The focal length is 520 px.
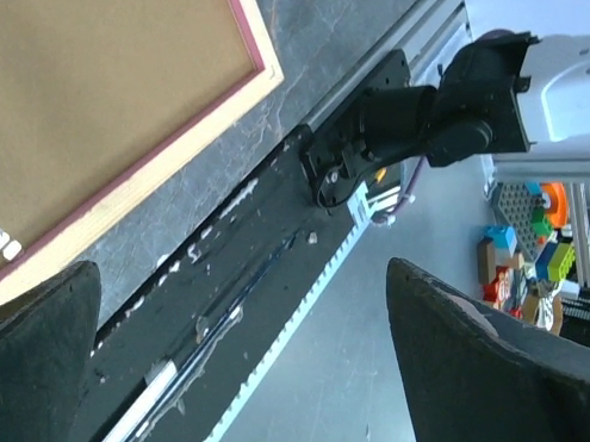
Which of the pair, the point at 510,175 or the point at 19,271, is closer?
the point at 19,271

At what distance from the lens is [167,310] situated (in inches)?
12.54

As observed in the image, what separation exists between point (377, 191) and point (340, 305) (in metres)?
0.119

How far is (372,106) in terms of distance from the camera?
0.454m

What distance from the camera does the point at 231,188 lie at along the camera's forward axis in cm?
36.0

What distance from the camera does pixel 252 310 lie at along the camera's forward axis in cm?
37.9

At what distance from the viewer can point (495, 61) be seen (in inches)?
15.27

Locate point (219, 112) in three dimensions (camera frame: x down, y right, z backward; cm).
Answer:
(-7.1, -5.0, -33.3)

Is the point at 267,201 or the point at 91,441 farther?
the point at 267,201

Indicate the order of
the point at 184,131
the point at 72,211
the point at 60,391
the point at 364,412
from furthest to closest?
the point at 364,412, the point at 184,131, the point at 72,211, the point at 60,391

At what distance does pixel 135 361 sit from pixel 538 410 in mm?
266

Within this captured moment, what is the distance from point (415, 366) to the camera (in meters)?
0.126

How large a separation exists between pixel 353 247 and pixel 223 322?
0.569ft

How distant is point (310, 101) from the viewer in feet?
1.399

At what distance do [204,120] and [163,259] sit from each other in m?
0.091

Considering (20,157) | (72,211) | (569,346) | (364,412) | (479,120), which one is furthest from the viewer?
(364,412)

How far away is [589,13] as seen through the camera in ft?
2.046

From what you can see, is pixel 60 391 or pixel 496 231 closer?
pixel 60 391

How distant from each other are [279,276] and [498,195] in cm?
52.6

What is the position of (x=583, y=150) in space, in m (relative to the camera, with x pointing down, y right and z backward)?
(-0.096, 0.390, -0.733)

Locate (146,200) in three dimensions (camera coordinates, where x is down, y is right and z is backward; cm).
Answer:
(-1.2, -8.9, -30.1)

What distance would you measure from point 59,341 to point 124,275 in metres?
0.187

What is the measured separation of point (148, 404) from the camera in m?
0.310
